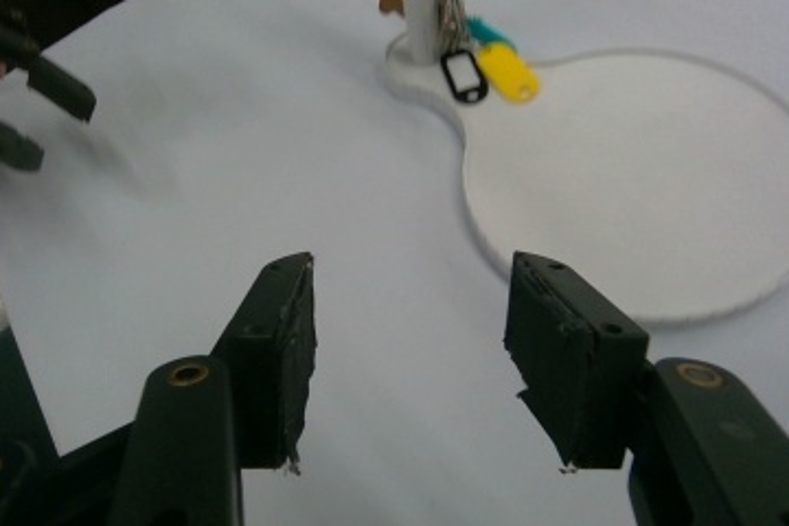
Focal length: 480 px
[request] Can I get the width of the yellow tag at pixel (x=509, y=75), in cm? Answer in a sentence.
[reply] The true width of the yellow tag at pixel (x=509, y=75) is 2.4 cm.
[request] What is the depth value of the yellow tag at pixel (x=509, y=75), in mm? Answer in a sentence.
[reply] Relative to the camera, the yellow tag at pixel (x=509, y=75) sits at a depth of 287 mm.
